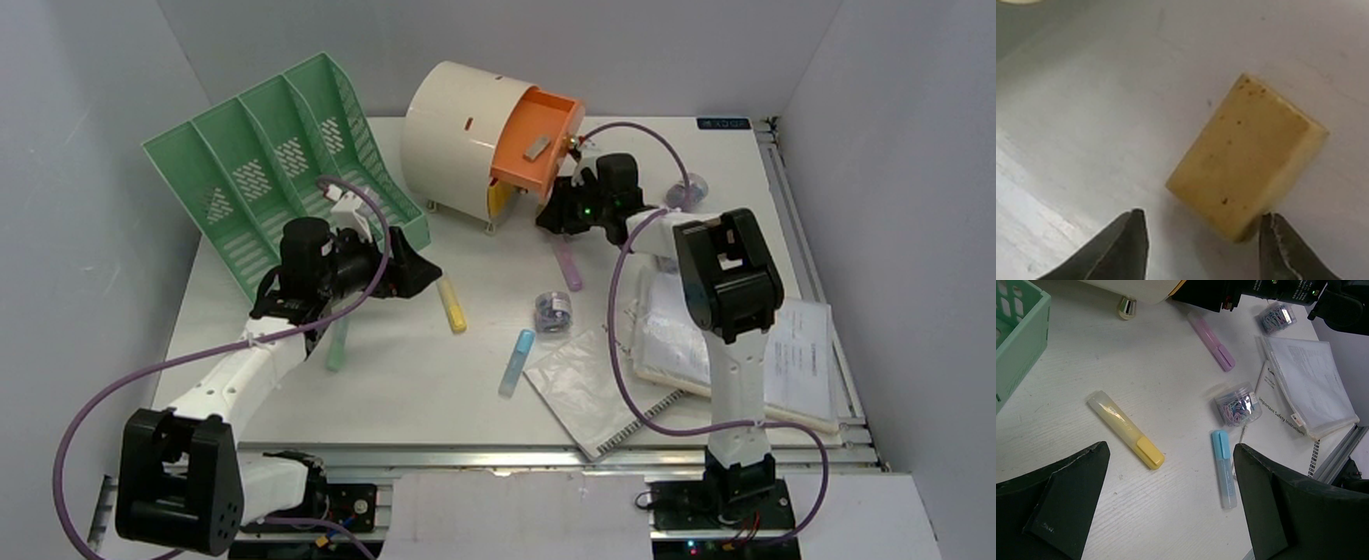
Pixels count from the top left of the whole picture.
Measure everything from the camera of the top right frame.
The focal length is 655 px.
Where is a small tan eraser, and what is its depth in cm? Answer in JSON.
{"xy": [1246, 155], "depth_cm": 14.5}
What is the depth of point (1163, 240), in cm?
16.1
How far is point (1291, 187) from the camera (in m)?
0.149
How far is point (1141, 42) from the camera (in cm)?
16.9
